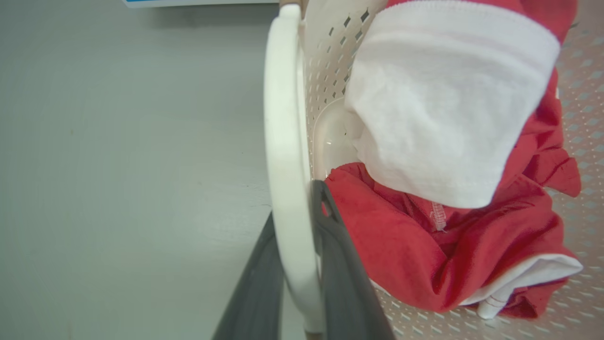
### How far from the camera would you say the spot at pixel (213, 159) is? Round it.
25 cm

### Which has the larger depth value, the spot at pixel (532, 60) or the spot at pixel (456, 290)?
The spot at pixel (456, 290)

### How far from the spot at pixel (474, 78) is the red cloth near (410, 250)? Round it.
9 cm

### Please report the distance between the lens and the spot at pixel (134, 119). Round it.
25 cm

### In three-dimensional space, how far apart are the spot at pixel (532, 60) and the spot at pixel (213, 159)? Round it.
25 cm

